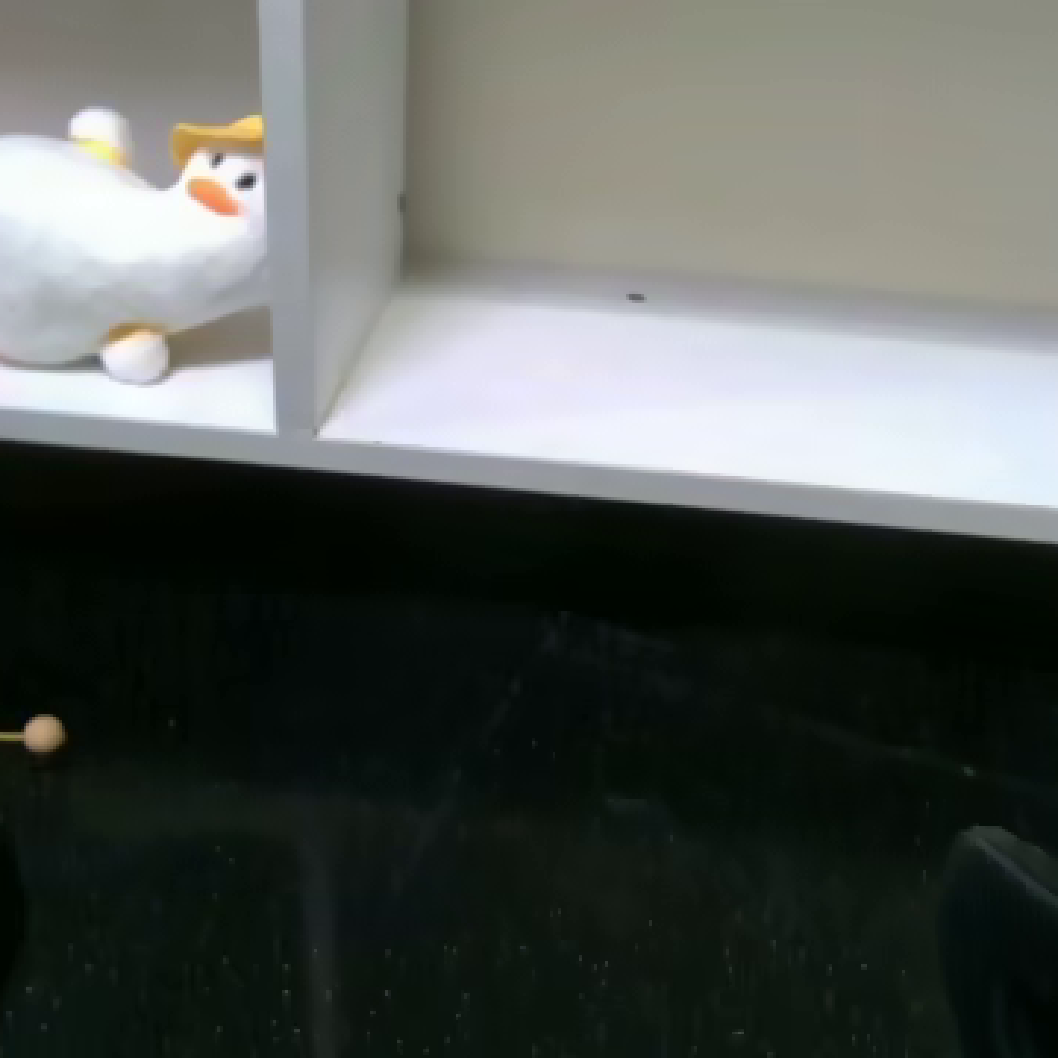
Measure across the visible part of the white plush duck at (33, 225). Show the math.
Actual size ≈ 7.5 cm
Endpoints: (30, 364), (35, 140)
Size in the image = sqrt((35 - 30)^2 + (364 - 140)^2) = 224 px
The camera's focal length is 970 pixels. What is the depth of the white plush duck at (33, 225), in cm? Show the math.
Depth = focal length * actual size / size in the image = 970 * 7.5 / 224 = 32.5 cm
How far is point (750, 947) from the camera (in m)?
0.266
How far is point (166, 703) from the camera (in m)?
0.334
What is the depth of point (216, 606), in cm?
38.0
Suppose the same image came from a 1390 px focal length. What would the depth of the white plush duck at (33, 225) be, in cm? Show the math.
Depth = focal length * actual size / size in the image = 1390 * 7.5 / 224 = 46.5 cm
